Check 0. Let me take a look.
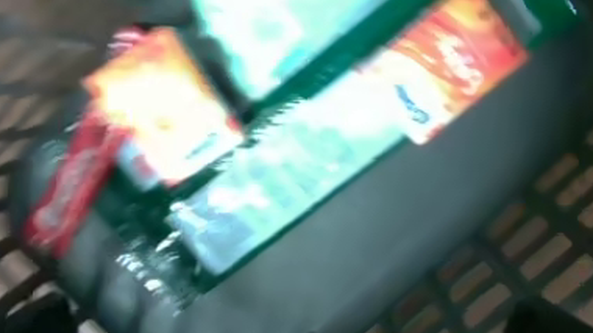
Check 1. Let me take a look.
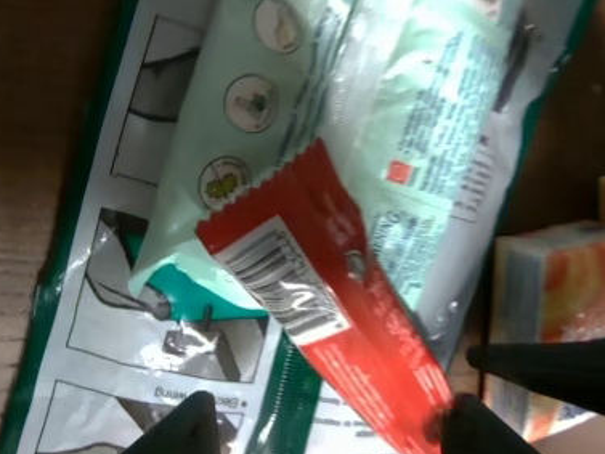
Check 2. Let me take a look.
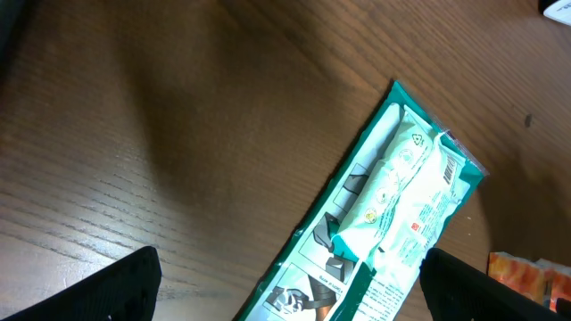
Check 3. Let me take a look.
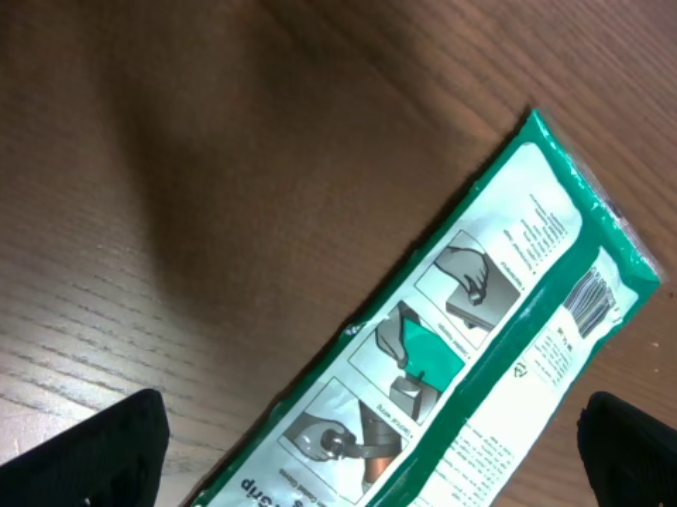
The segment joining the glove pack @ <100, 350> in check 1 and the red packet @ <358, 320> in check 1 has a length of 6.7 centimetres.
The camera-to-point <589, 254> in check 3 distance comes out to 25.0 centimetres.
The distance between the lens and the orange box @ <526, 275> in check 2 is 28.3 centimetres.
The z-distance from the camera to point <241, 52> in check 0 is 28.1 centimetres.
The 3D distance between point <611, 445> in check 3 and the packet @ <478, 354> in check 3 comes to 15.4 centimetres.
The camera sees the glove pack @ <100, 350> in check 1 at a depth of 13.5 centimetres.
